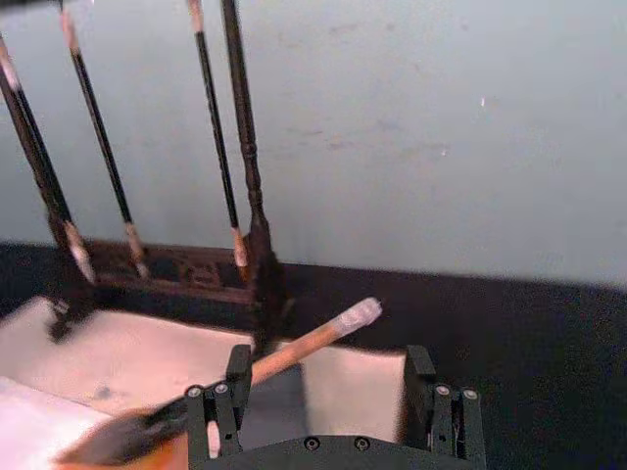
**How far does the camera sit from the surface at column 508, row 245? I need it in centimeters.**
44.9 centimeters

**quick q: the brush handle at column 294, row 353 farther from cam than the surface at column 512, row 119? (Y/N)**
N

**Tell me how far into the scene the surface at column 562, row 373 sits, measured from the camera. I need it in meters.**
0.329 meters

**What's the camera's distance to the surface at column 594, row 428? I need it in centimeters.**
28.5 centimeters

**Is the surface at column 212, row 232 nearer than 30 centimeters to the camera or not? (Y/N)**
N

